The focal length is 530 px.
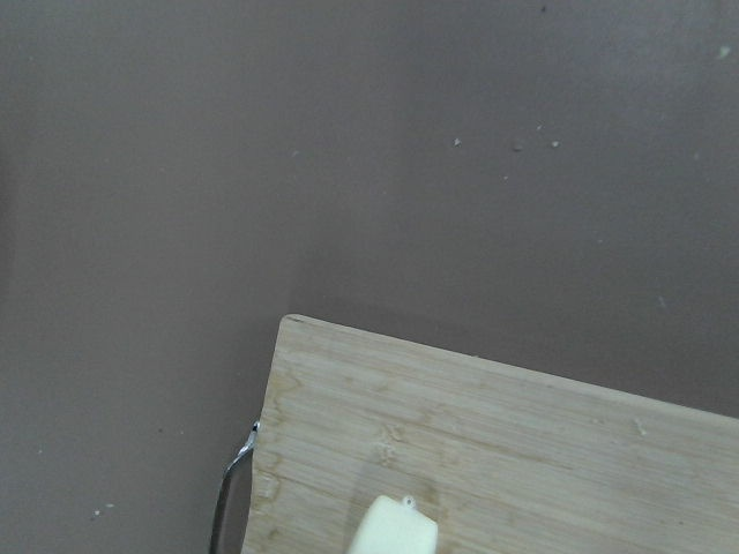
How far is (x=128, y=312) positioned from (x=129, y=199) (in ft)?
0.240

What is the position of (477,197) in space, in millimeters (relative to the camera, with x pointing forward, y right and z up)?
(288, 57, 42)

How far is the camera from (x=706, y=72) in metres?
0.262

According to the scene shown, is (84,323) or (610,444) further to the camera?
(84,323)

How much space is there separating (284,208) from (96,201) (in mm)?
135

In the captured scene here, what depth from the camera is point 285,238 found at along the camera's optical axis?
31.6cm

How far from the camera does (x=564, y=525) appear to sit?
0.818 ft

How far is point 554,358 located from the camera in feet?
0.892

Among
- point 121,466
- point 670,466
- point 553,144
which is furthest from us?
point 121,466

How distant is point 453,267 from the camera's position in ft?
0.947

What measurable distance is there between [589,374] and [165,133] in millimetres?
289

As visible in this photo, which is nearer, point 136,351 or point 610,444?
point 610,444

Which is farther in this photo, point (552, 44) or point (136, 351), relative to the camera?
point (136, 351)

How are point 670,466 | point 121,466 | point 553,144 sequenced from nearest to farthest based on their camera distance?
point 670,466, point 553,144, point 121,466

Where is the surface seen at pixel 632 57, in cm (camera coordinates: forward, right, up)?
(27.1, 13.3, 11.1)

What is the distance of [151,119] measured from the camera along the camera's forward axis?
345 millimetres

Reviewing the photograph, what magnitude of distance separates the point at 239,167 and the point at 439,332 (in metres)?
0.157

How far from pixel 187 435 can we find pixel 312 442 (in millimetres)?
91

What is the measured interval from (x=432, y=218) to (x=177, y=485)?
222mm

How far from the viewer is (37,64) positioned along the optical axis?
14.71 inches

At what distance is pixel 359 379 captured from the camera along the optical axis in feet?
0.918

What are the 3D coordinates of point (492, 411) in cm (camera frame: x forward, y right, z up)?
(26.2, 5.9, -6.7)

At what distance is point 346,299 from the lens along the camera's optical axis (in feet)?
0.995
